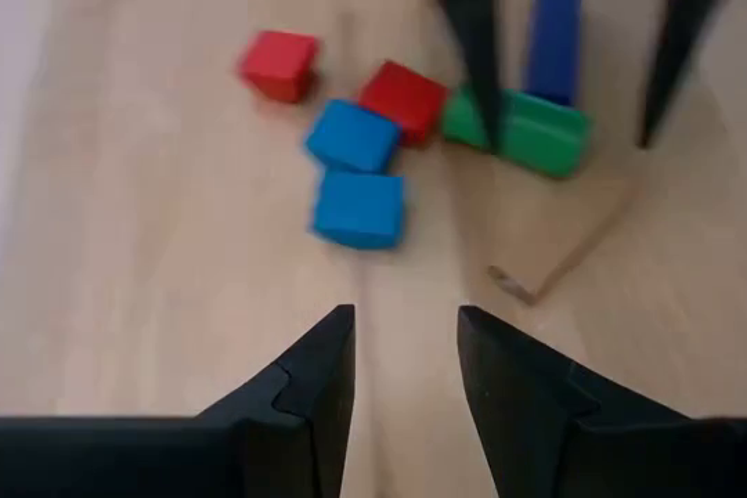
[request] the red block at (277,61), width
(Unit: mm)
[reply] 37 millimetres
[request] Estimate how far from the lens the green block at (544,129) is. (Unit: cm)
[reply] 20.0 centimetres
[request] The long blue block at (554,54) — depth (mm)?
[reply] 225 millimetres
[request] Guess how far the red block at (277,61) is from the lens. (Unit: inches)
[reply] 9.0 inches
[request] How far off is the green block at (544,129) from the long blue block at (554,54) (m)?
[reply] 0.054 metres
